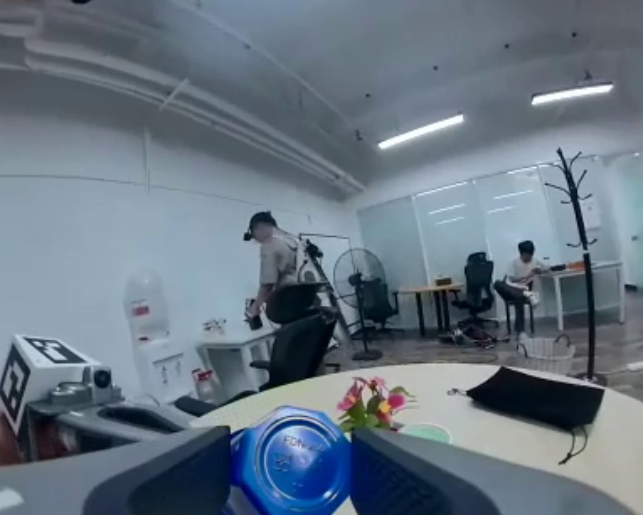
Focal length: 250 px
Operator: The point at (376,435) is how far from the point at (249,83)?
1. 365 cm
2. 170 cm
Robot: 1. 365 cm
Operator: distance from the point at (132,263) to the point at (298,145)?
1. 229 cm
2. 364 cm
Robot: 1. 229 cm
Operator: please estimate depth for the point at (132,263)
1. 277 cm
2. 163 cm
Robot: 2. 163 cm
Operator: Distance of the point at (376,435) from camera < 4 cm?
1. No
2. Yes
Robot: 1. No
